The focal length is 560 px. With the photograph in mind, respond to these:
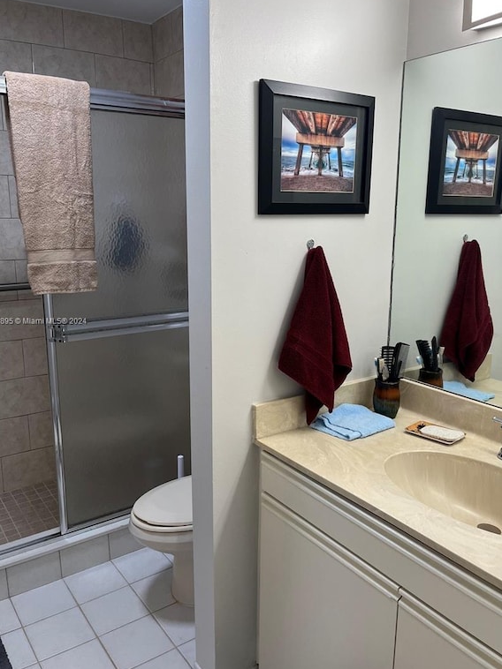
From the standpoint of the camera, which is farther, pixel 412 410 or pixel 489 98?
pixel 412 410

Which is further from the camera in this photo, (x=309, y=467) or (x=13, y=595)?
(x=13, y=595)

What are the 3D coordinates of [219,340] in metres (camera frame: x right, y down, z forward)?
(-0.09, 0.02, 1.58)

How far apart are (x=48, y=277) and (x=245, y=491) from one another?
42.4 inches

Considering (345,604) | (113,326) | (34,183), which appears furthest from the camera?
(113,326)

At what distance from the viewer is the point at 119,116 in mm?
2234

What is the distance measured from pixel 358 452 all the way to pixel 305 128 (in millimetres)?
941

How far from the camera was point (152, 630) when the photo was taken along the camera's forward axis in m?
2.13

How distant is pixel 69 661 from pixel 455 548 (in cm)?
154

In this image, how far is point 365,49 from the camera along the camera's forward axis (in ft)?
5.55

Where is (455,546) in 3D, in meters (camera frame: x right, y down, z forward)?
(0.41, 0.43, 1.13)

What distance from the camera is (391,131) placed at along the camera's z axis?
1816 millimetres

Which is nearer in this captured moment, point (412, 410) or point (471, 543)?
point (471, 543)

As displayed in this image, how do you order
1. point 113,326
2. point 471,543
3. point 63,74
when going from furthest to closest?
point 63,74
point 113,326
point 471,543

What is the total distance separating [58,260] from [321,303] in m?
1.04

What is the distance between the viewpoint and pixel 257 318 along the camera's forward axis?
1.64m

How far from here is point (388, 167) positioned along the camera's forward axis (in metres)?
1.84

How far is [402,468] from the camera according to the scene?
1585 mm

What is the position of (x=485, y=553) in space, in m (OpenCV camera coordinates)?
(0.46, 0.43, 1.11)

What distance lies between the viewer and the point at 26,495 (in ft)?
9.76

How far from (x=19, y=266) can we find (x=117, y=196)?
35.3 inches

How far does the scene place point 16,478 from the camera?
9.97 feet

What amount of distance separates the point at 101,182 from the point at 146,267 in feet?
1.33
